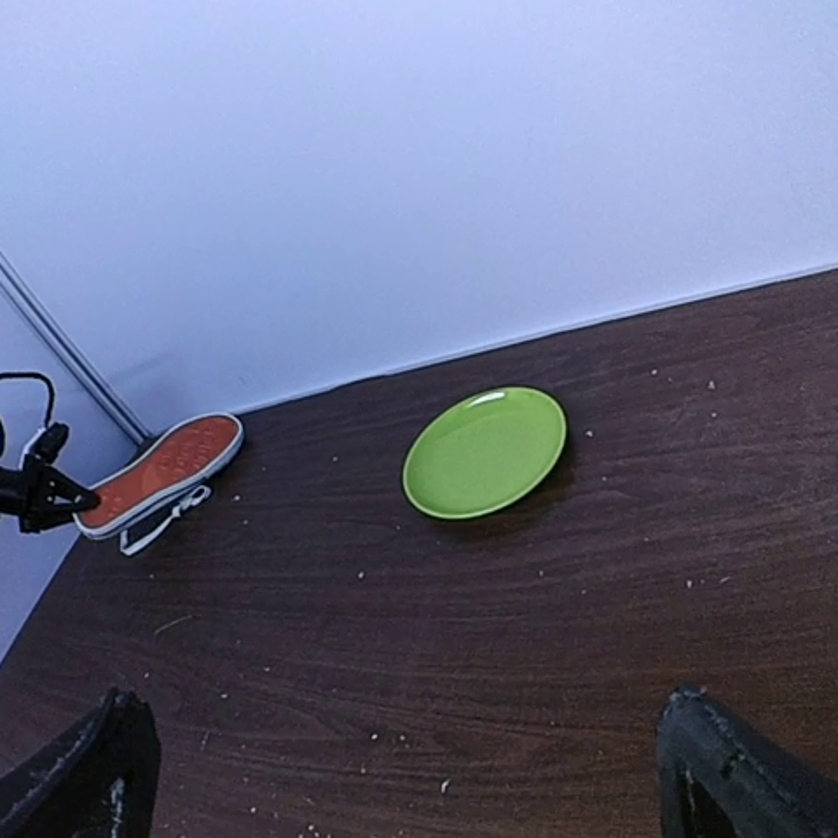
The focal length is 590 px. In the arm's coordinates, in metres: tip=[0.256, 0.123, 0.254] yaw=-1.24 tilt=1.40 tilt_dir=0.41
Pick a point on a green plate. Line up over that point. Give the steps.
Green plate: at (493, 446)
Where the gripper would land: below the image
Error right in the image ≈ -0.026 m
Error up in the image ≈ 0.364 m
Image right, in the arm's axes = (cos(yaw), sin(yaw)) = (cos(-1.24), sin(-1.24)) = (0.325, -0.946)
Image up, in the arm's axes = (-sin(yaw), cos(yaw)) = (0.946, 0.325)
Move = error right * image right + error up * image up = -0.026 * (0.325, -0.946) + 0.364 * (0.946, 0.325) = (0.336, 0.143) m
Target = tip + move = (0.256, 0.123) + (0.336, 0.143) = (0.592, 0.266) m
Length of the move = sqrt(0.336^2 + 0.143^2) = 0.365 m
Lined up already (within 0.02 m)? 0.365 >= 0.02, so no
